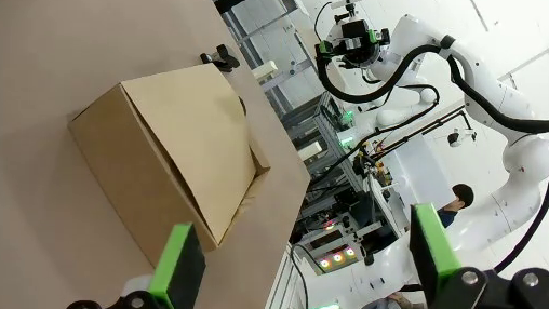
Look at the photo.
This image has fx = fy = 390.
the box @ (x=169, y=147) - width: 0.176 metres
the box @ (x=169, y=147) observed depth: 0.357 metres
